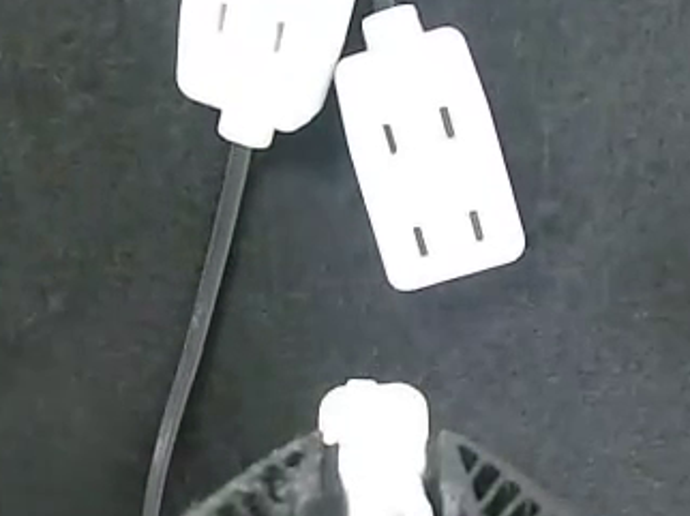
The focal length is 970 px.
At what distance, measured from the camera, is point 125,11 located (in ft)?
0.722

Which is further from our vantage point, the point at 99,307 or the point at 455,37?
the point at 99,307

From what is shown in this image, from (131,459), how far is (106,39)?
0.316 ft

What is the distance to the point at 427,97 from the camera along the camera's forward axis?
7.96 inches

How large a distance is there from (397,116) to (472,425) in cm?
7.5

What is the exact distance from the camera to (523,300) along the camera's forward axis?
0.722ft

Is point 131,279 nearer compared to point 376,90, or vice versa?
point 376,90

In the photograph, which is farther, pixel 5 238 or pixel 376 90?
pixel 5 238

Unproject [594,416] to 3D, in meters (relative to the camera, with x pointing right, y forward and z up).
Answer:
(0.059, 0.223, -0.037)

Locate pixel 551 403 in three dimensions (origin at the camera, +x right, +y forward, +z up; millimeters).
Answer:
(48, 223, -34)

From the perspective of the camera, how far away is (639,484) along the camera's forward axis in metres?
0.224

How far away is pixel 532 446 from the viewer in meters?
0.225

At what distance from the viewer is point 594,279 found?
0.218m

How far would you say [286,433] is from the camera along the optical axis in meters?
0.231

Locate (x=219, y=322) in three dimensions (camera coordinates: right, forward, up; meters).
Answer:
(-0.029, 0.228, -0.015)

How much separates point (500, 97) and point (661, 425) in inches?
3.34

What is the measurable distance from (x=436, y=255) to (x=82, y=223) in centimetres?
8.2

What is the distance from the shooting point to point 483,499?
4.45 inches

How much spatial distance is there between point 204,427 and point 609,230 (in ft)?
0.345

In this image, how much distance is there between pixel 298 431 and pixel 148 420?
36 mm

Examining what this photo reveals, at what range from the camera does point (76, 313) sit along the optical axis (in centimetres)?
23.2
